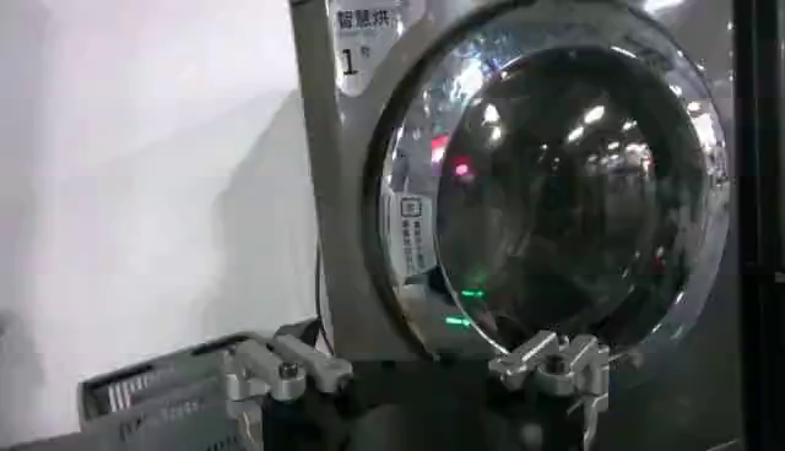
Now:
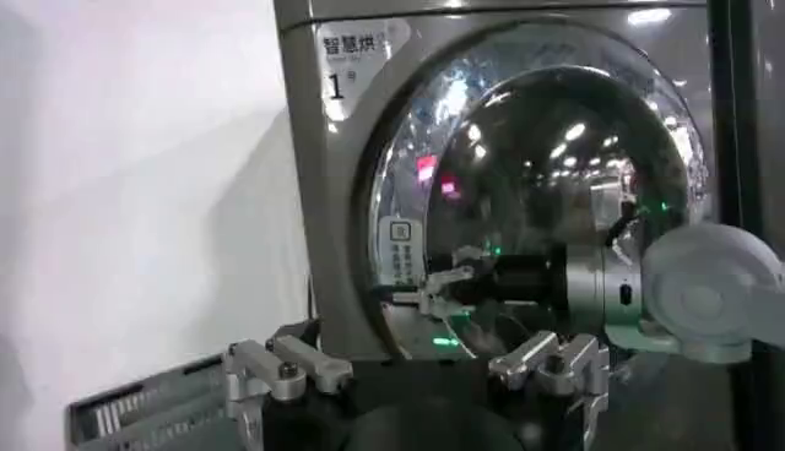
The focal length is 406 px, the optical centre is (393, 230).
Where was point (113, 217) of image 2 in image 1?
[123, 199]
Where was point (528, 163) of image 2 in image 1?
[544, 146]
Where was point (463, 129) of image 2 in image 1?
[475, 107]
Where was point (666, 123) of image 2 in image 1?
[689, 108]
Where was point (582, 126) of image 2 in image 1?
[600, 109]
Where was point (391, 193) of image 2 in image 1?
[404, 174]
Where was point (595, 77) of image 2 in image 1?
[615, 58]
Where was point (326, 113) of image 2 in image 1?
[339, 89]
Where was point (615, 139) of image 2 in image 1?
[634, 123]
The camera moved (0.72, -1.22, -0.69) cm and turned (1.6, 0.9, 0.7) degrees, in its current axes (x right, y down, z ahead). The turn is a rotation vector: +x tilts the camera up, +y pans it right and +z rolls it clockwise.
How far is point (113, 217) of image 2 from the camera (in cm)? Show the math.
Match in image 1: (123, 199)
Lens distortion: small
With the camera's turn undone = (123, 199) rotated by (-1.6, -0.9, -0.7) degrees = (114, 213)
Shift in y = 213 − 217 = -4 px, too small to triangulate
Estimated depth ≈ 134.8 cm
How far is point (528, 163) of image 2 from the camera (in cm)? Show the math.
Match in image 1: (544, 146)
Lens distortion: small
With the camera's turn undone = (544, 146) rotated by (-1.6, -0.9, -0.7) degrees = (535, 156)
Shift in x = 535 − 528 = 7 px, too small to triangulate
Estimated depth ≈ 61.6 cm
